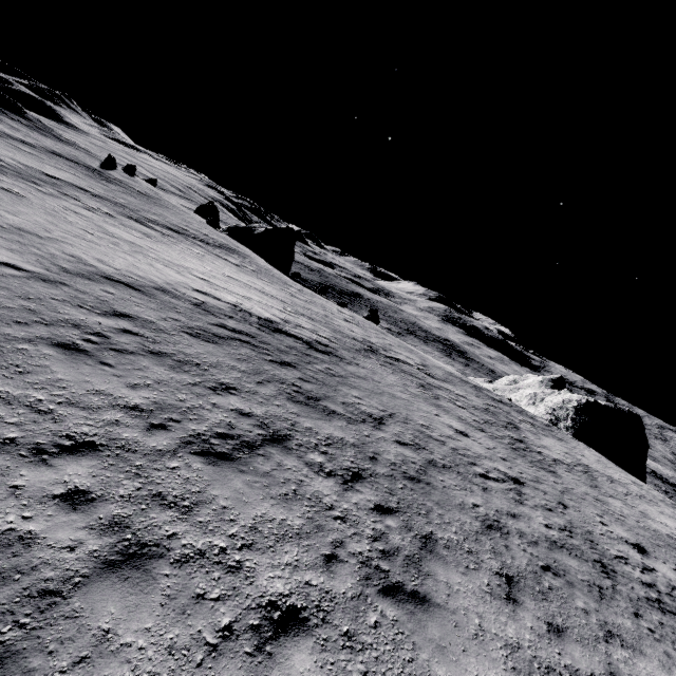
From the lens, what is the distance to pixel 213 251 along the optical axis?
2819 cm

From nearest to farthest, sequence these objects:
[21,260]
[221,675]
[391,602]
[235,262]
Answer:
[221,675], [391,602], [21,260], [235,262]

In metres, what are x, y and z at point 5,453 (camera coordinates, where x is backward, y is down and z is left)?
(-4.75, 1.63, 4.67)

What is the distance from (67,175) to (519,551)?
36.9 meters

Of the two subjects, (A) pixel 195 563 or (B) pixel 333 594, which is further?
(B) pixel 333 594

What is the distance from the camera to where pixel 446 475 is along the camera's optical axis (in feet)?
36.6

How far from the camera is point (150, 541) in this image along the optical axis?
464 centimetres

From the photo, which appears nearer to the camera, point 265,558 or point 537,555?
point 265,558

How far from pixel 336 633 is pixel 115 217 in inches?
1008

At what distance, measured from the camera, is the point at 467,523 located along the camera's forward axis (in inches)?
359

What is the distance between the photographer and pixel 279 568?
17.1ft

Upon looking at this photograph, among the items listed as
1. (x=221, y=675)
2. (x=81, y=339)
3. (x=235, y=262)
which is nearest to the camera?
(x=221, y=675)

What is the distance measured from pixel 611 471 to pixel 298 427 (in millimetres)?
27355

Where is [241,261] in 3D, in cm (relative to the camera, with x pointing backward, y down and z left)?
(-3056, -692, 874)

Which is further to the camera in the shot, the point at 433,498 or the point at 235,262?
the point at 235,262

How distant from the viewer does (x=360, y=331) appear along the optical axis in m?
27.8

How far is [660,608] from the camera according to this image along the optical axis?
1006 cm

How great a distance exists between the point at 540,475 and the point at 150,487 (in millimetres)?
17105

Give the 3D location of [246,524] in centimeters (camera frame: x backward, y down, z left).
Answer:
(-565, 312, 153)

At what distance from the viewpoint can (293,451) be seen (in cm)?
817

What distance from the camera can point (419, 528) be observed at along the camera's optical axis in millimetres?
7871

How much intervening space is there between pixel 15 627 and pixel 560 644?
8889mm

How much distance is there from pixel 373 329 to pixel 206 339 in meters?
21.8
